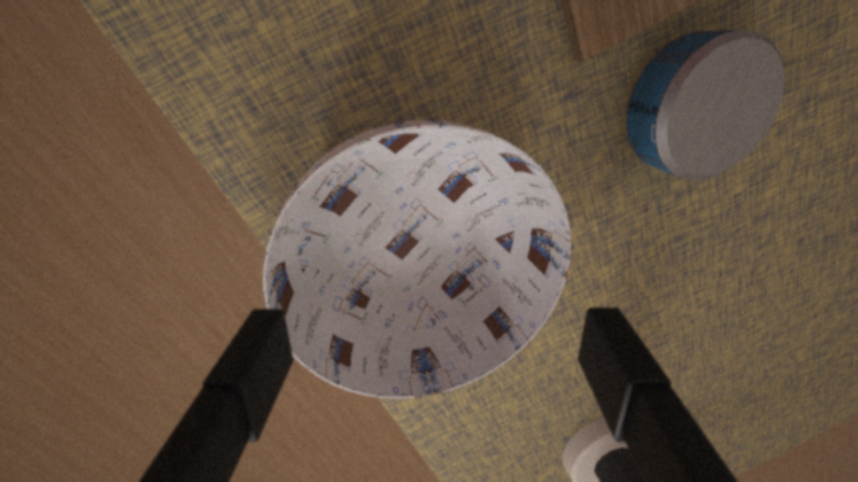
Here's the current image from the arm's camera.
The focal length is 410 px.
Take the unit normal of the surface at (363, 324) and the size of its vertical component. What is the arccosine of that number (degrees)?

52

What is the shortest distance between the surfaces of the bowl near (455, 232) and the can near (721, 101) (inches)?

3.2

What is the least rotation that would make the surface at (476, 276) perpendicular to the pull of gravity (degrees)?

44

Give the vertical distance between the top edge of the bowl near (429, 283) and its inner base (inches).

2.5

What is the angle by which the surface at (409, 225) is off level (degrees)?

0

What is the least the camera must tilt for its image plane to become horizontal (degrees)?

29

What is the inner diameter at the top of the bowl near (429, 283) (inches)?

6.0

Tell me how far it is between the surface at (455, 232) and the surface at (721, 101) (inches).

6.8

